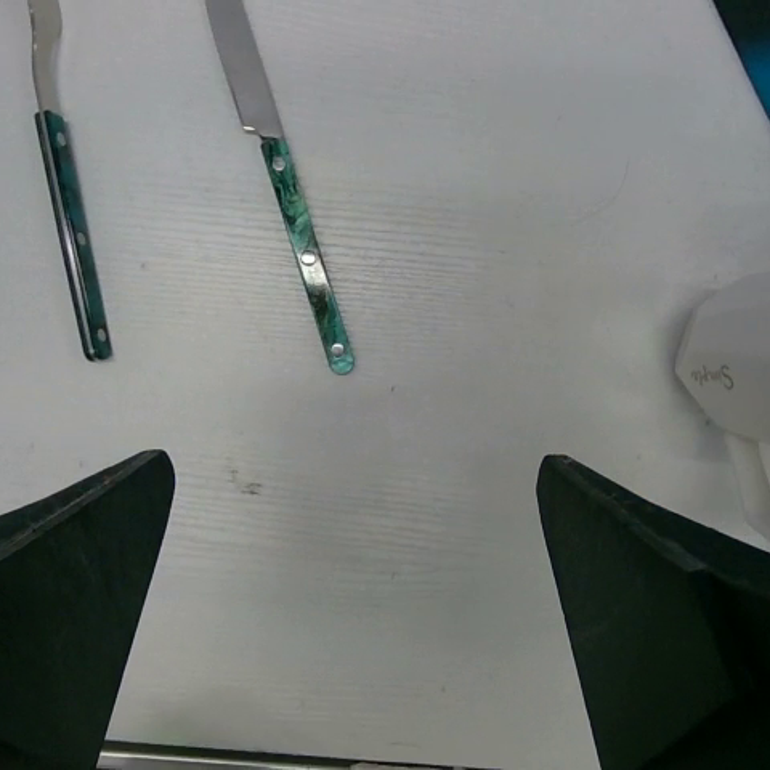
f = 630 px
Question: In an upside-down mirrored copy of this picture, flipped only top to bottom, which half holds the knife at (x=230, y=24): left or right?
Answer: left

Question: If this image were rotated 180 degrees, which side of the gripper would the knife at (x=230, y=24) be on, left or right?
Answer: right

